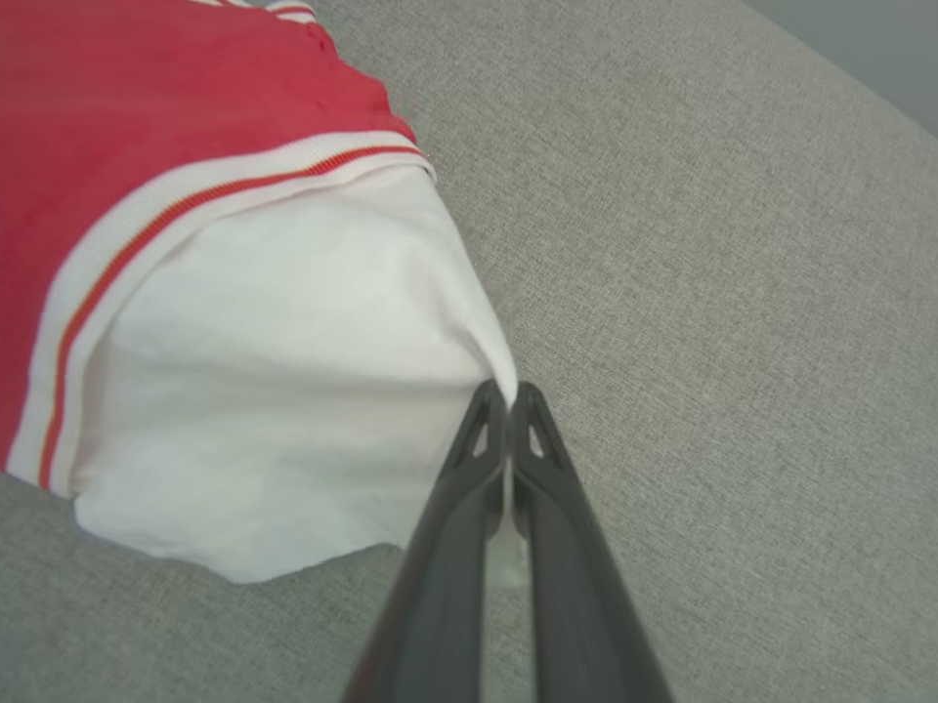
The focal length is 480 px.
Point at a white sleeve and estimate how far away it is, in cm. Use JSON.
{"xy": [301, 348], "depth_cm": 10.9}
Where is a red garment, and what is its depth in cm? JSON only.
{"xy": [45, 103], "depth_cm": 12.3}
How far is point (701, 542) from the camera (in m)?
0.17
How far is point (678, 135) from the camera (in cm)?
20.5
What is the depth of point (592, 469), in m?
0.17
